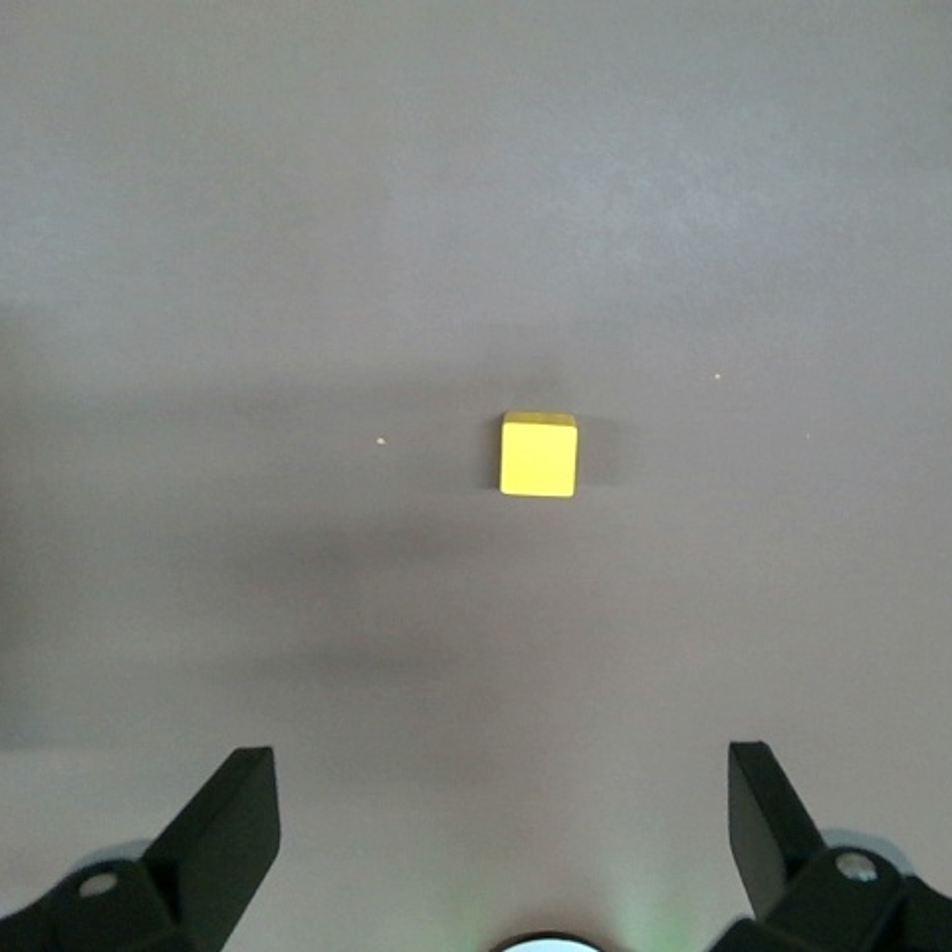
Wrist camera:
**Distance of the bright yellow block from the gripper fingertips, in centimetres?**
35.6 centimetres from the fingertips.

